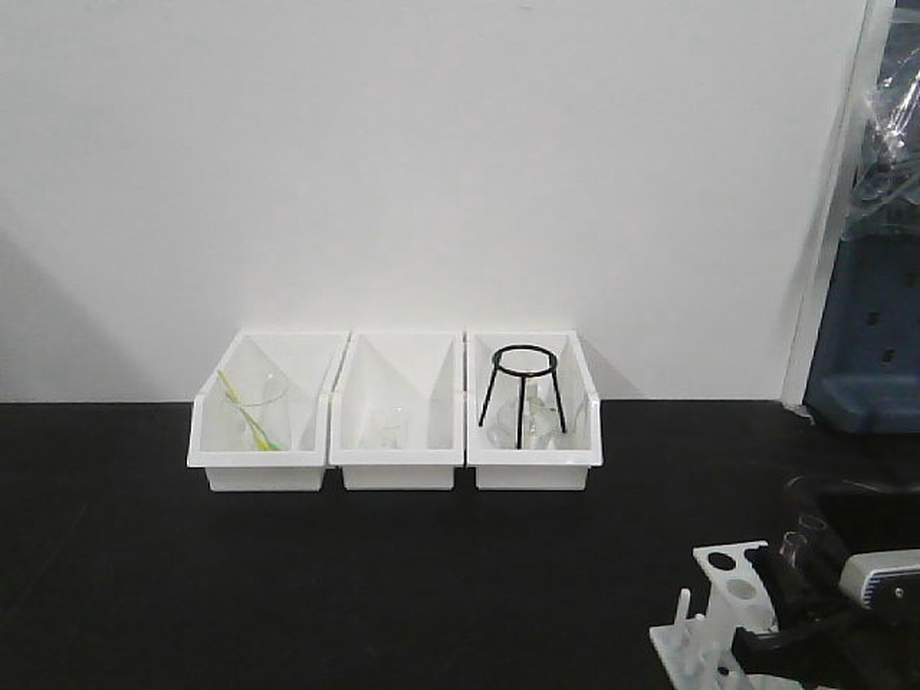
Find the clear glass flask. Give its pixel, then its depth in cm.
(541, 430), 92.0 cm
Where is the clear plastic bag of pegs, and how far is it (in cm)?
(884, 199), 82.1 cm
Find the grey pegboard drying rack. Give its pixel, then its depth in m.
(864, 374), 0.985 m
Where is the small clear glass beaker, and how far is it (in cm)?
(390, 420), 97.0 cm
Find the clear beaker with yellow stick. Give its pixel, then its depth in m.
(263, 411), 0.990 m
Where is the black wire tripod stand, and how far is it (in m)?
(549, 371), 0.988 m
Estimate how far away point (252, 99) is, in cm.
86.9
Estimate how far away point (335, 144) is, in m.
0.89
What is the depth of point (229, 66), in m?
0.85
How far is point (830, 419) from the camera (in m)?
0.95
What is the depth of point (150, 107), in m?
0.87
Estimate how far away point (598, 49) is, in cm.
84.5
